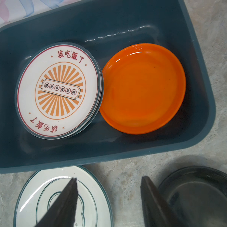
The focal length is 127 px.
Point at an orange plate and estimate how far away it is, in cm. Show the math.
Position in the image: (143, 88)
Opposite edges: (140, 134), (146, 43)
Size in the image = sqrt((146 - 140)^2 + (134 - 43)^2) = 91 px
Real size: about 14.9 cm
Depth = focal length * real size / size in the image = 127 * 14.9 / 91 = 20.8 cm
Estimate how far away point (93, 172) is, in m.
0.24
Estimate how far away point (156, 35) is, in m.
0.26
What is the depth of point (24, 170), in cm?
18.6
